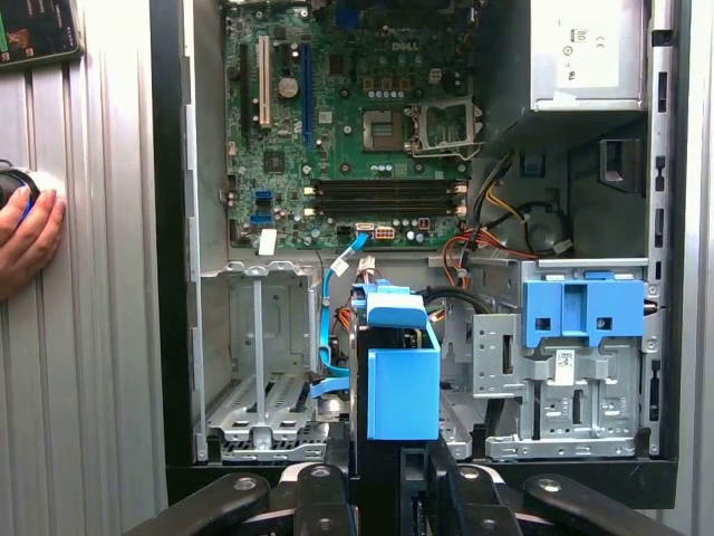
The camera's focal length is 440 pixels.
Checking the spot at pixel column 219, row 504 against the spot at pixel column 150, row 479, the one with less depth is the spot at pixel column 219, row 504.
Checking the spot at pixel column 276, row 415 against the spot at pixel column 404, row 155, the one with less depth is the spot at pixel column 276, row 415.
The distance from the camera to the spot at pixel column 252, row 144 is four hundred forty-three millimetres.
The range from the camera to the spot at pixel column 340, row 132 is four hundred forty-four millimetres.
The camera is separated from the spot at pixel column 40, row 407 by four hundred seventy-seven millimetres.
